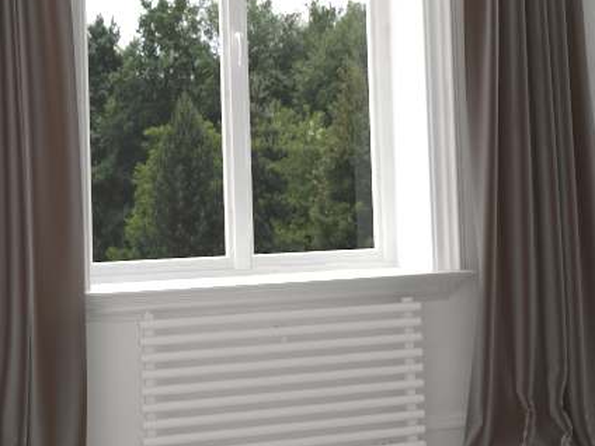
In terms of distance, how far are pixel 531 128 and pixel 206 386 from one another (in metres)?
1.34

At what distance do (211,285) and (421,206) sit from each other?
0.81 meters

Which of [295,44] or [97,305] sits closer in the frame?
[97,305]

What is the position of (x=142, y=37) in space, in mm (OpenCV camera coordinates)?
(-510, -612, 4071)

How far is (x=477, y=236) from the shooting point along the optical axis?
3978mm

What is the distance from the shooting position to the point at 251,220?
4181 millimetres

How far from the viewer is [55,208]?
3.49 m

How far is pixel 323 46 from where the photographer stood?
4.28 m

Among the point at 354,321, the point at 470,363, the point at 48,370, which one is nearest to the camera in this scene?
the point at 48,370

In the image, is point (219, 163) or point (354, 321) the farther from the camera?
point (219, 163)

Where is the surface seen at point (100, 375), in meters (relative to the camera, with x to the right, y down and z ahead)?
(-0.57, 0.44, 3.68)

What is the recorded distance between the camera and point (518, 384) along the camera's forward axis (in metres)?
3.99

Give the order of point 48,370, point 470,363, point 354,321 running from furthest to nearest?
point 470,363 → point 354,321 → point 48,370

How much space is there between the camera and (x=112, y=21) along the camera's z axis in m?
4.04

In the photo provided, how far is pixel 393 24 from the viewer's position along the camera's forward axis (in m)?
4.28

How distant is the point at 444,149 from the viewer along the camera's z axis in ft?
13.3

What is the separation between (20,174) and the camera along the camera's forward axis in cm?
344

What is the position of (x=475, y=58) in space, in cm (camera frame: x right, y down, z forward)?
(57, -53, 397)

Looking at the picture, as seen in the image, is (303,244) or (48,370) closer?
(48,370)

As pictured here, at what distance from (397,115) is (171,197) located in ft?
2.71

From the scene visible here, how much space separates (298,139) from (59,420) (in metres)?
1.31

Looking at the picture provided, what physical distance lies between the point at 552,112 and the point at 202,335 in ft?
4.36

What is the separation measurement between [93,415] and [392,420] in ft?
2.97
